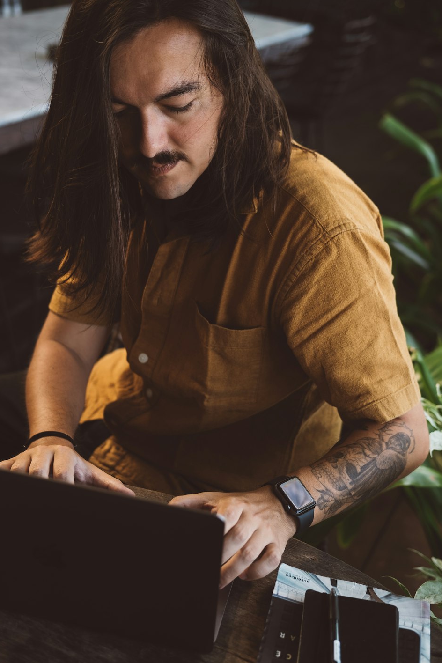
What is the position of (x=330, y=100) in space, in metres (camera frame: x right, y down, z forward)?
(0.63, -1.33, 3.62)

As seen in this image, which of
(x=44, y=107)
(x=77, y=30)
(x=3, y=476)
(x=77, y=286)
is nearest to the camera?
(x=3, y=476)

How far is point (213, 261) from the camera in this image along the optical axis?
1.13 m

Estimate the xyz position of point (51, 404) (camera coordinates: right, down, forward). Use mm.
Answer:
(-327, 141, 1211)

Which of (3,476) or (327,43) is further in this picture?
(327,43)

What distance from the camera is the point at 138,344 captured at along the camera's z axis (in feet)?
4.01

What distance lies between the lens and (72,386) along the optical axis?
129 centimetres

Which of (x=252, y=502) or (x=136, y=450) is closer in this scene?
(x=252, y=502)

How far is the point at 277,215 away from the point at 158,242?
10.6 inches

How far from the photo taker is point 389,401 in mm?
965

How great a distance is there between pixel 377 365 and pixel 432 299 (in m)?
1.52

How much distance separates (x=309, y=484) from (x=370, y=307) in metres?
0.28

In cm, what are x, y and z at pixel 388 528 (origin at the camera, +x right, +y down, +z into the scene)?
(56, 66, 210)

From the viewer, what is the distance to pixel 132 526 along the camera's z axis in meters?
0.62

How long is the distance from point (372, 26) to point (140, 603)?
8416 millimetres

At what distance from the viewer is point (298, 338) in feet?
3.26

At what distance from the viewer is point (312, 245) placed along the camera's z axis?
3.22 feet

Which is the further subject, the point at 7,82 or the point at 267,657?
the point at 7,82

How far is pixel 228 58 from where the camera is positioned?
40.1 inches

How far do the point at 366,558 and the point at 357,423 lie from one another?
0.91 meters

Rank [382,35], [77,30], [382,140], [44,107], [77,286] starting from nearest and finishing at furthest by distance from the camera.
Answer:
[77,30] → [77,286] → [44,107] → [382,140] → [382,35]

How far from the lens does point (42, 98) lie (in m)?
2.21

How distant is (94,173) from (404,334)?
580mm
